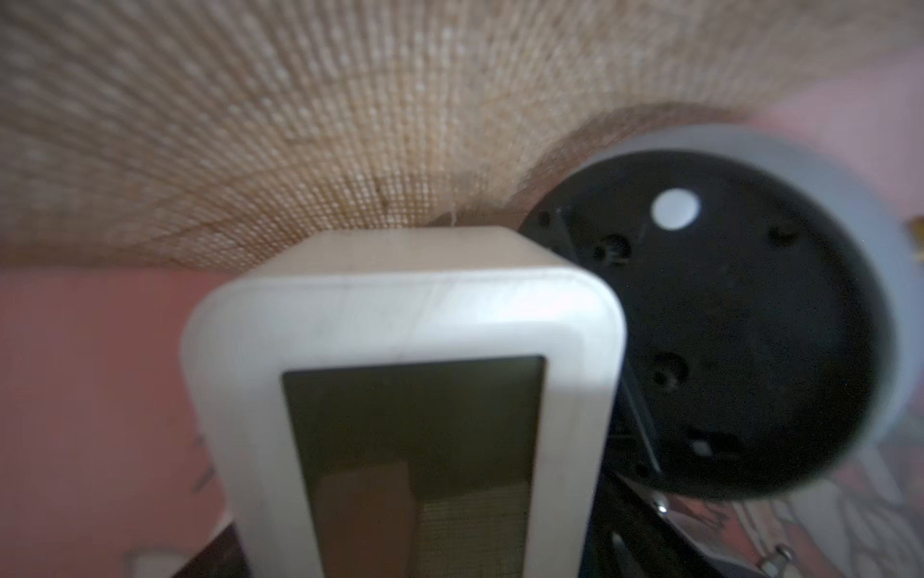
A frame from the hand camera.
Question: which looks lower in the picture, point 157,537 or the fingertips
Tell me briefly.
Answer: In the picture, point 157,537 appears lower than the fingertips.

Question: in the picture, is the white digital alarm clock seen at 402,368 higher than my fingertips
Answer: Yes.

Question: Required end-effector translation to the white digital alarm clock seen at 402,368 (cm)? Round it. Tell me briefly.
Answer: I'd say 1 cm to the left, 5 cm up and 2 cm back.

